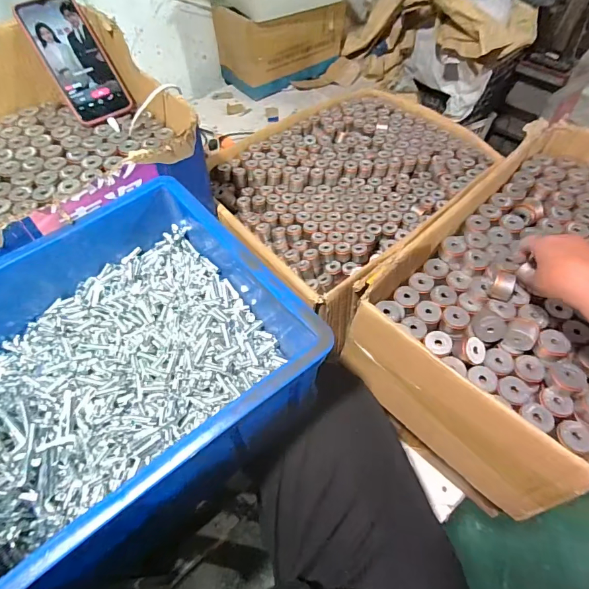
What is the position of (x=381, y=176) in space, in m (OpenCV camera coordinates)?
(0.146, -0.201, 0.666)

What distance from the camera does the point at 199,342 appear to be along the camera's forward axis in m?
0.415

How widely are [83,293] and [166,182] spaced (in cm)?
16.2

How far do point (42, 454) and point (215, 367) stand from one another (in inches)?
6.97

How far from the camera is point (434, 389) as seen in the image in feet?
1.475

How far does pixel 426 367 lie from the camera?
0.445 meters

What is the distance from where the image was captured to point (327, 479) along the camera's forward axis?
42.5cm

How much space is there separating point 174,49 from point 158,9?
0.359 feet

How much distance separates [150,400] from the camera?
15.32 inches

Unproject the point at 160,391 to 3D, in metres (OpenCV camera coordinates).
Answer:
(-0.137, 0.098, 0.393)

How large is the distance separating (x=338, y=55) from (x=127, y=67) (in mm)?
996

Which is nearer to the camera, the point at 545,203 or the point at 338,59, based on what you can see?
the point at 545,203

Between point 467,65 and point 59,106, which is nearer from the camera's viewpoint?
point 59,106

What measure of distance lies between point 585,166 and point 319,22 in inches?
34.18

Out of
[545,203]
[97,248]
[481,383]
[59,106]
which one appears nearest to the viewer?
[97,248]

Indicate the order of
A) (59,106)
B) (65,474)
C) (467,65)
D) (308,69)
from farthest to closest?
1. (467,65)
2. (308,69)
3. (59,106)
4. (65,474)

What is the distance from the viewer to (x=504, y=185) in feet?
2.198

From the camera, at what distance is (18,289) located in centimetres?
41.5

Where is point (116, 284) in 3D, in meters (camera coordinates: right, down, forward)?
(-0.214, -0.012, 0.455)

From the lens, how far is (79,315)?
1.415 ft

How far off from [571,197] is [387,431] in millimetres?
503

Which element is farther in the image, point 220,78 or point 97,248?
point 220,78

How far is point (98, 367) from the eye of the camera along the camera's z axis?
0.407 meters
